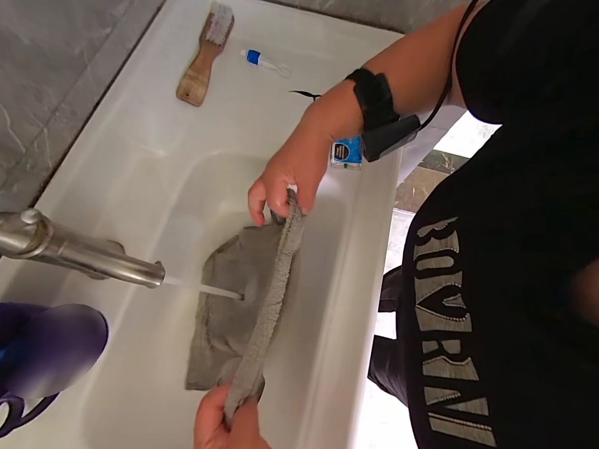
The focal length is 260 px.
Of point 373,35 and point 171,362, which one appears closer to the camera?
point 171,362

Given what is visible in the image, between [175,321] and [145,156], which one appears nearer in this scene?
[145,156]

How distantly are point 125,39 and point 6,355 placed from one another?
17.03 inches

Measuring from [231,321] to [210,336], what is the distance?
0.043m

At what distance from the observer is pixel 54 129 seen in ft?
1.087

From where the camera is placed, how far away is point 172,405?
1.340 feet

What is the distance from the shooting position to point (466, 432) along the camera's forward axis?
178 mm

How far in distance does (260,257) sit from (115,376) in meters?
0.290

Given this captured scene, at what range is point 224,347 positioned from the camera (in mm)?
444

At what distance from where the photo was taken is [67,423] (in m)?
0.343

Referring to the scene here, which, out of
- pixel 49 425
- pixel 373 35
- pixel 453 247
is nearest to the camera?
pixel 453 247

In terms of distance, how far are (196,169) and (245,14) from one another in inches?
12.42

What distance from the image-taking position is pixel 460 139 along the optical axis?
1.220 meters

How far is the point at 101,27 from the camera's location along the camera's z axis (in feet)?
1.139

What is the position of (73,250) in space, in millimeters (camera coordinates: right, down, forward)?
(-250, 29, 290)

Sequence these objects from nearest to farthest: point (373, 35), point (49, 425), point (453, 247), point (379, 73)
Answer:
point (453, 247)
point (379, 73)
point (49, 425)
point (373, 35)

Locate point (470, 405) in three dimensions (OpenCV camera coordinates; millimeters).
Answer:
(119, 127, 183)

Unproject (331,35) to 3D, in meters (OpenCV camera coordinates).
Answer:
(0.062, -0.364, 0.504)

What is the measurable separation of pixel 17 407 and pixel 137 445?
0.515 ft

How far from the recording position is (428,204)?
30.1 centimetres

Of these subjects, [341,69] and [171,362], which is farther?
[341,69]

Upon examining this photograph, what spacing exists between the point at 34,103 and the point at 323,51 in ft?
1.505

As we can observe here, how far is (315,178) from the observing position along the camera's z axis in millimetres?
324
